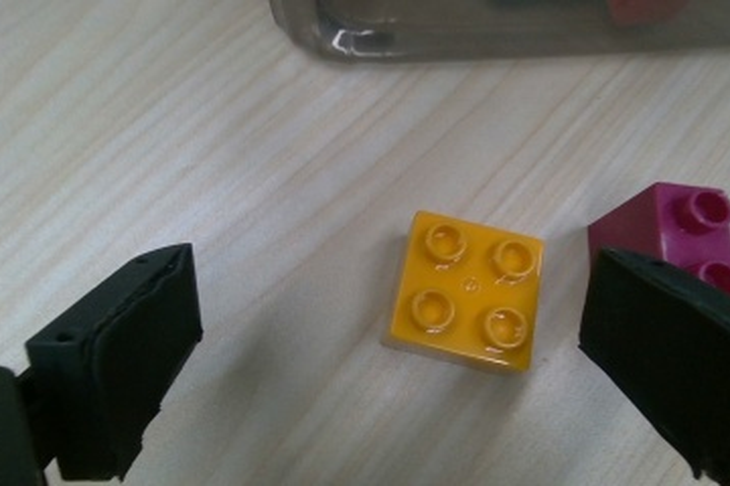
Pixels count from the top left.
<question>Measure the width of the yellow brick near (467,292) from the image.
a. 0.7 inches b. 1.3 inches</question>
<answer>b</answer>
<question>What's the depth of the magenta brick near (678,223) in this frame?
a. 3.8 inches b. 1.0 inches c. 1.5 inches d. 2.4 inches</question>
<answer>a</answer>
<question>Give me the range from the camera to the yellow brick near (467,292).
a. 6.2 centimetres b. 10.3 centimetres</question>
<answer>b</answer>
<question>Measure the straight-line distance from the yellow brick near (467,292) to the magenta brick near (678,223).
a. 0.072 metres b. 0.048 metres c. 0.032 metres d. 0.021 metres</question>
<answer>b</answer>
